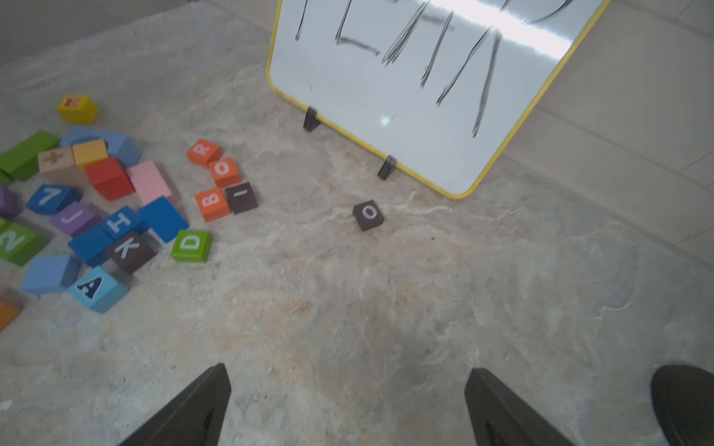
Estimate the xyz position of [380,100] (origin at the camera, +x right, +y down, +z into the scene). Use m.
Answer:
(0.047, -0.171, 0.339)

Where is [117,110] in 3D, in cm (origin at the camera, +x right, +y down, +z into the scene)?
(-34.3, -17.7, 37.5)

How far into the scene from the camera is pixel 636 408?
26.7 centimetres

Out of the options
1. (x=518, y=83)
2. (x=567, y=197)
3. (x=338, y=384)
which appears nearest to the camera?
(x=338, y=384)

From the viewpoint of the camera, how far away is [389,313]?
280 millimetres

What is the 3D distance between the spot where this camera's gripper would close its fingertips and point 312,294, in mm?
187

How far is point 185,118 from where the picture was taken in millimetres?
380

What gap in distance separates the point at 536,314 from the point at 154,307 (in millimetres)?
428

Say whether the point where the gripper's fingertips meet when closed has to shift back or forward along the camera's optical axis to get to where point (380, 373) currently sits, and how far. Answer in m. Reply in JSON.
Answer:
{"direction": "forward", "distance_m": 0.153}

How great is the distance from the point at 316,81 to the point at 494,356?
40.3 centimetres

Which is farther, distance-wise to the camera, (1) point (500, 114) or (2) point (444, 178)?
(2) point (444, 178)

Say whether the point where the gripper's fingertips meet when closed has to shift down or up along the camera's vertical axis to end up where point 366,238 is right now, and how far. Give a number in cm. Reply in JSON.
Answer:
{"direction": "up", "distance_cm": 4.8}

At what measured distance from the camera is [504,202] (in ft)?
1.282

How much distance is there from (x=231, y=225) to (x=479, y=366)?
31.8 cm

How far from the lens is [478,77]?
289mm

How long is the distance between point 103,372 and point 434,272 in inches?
13.54

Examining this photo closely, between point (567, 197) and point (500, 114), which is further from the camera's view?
point (567, 197)

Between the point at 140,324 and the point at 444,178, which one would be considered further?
the point at 444,178

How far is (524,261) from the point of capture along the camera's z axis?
341 millimetres

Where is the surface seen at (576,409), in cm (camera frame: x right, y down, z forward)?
(23.9, 16.6, 25.8)

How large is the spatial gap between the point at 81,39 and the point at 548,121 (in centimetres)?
81.3

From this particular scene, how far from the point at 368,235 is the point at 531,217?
0.263 m

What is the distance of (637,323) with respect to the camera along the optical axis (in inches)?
12.57

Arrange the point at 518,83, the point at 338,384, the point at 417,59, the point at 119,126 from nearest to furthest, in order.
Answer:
the point at 338,384, the point at 518,83, the point at 417,59, the point at 119,126

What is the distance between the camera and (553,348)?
286 millimetres

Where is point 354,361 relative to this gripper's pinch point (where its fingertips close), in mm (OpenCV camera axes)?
(8, 67, 156)

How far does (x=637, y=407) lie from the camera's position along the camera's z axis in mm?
268
